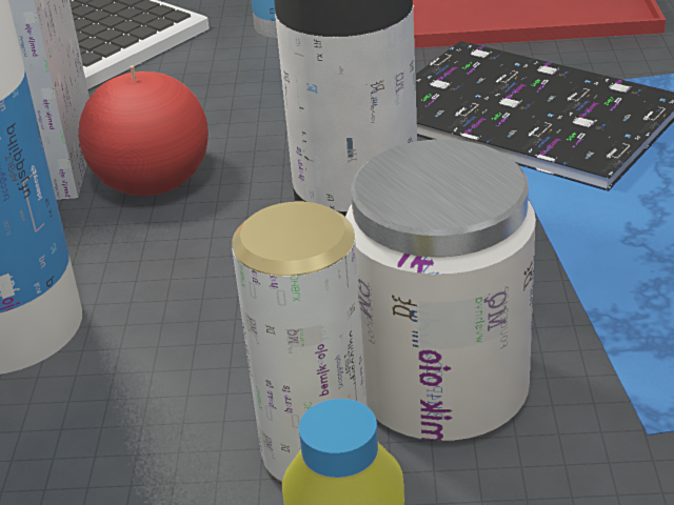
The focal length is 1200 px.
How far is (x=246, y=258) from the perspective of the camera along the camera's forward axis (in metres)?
0.502

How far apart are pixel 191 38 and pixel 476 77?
0.833 ft

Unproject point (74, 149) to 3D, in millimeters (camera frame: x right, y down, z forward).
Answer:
(-174, -68, 798)

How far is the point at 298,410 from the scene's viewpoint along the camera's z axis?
537 millimetres

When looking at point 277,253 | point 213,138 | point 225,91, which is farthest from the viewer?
point 225,91

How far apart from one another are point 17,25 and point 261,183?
185 mm

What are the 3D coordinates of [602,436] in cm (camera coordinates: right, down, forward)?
(13.1, 9.0, 58.7)

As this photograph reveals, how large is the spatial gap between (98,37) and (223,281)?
343 millimetres

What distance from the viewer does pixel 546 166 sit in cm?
78.6

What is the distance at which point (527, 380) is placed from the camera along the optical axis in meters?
0.598

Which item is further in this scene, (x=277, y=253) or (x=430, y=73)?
(x=430, y=73)

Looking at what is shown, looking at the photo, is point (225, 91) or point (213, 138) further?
point (225, 91)

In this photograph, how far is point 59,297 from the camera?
0.660 metres

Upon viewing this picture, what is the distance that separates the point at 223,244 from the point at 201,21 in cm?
31.4

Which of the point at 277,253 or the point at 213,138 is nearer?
the point at 277,253

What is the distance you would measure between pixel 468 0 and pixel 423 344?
1.756 feet

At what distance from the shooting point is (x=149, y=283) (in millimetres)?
716

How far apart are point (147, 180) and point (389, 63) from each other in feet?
0.642

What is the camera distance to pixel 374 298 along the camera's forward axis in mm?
551

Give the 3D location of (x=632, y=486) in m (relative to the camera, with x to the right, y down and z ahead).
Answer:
(0.138, 0.110, 0.559)

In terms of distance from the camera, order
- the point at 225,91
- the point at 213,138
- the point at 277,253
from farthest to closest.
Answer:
1. the point at 225,91
2. the point at 213,138
3. the point at 277,253

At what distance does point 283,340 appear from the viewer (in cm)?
51.5

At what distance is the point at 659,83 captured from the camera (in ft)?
2.879
